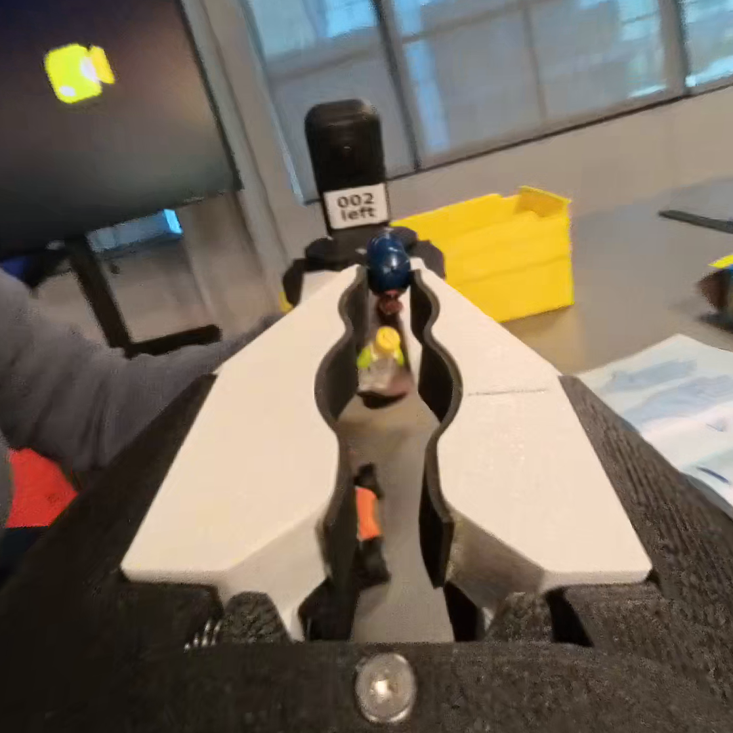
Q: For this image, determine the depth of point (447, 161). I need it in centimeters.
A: 292.2 centimeters
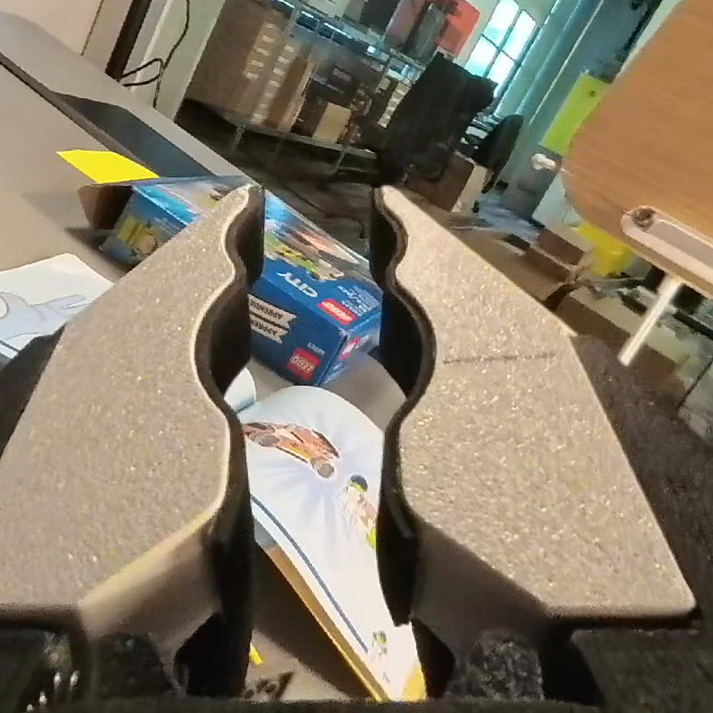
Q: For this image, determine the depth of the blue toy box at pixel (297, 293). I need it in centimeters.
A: 40.0 centimeters
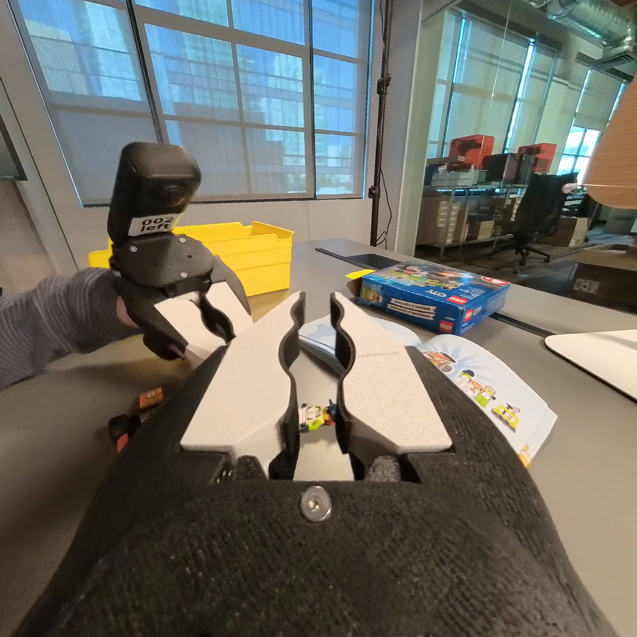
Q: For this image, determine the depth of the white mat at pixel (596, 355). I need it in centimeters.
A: 28.3 centimeters
